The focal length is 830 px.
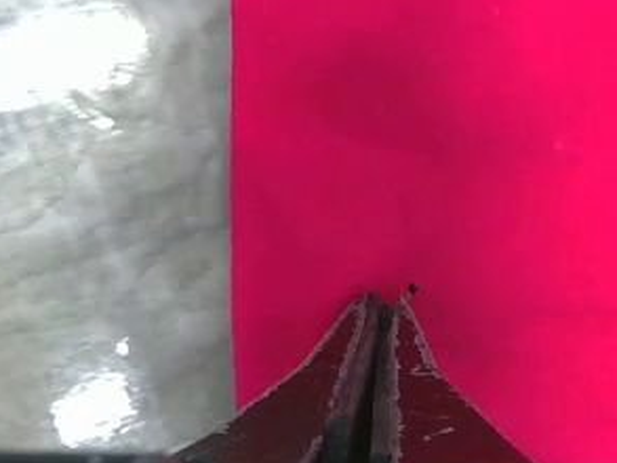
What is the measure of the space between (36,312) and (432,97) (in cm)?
7.7

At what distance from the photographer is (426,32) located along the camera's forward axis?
140 mm

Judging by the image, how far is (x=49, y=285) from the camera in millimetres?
146

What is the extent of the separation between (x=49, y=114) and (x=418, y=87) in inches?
2.39

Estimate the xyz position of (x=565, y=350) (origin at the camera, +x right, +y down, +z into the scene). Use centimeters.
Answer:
(5.0, 2.3, 15.4)

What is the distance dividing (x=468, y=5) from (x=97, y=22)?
0.200 ft

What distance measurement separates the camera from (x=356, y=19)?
0.454 ft

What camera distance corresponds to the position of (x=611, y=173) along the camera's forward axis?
14.8cm

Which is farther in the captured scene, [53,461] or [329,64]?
[329,64]

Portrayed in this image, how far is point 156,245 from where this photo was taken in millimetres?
146

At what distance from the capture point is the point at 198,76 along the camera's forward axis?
139 mm

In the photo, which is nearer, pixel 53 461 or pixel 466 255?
pixel 53 461

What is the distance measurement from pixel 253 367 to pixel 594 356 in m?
0.065

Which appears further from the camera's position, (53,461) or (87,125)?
(87,125)

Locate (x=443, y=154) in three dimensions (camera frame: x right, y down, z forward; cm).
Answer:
(2.4, -1.4, 14.5)

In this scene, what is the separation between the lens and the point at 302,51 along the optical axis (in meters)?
0.139

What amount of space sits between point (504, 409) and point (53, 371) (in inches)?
3.25

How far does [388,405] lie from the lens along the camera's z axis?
95mm

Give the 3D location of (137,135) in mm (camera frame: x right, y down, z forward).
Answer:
(-28, -16, 141)

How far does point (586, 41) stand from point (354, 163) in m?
0.047

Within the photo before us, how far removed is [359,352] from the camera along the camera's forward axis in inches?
4.49
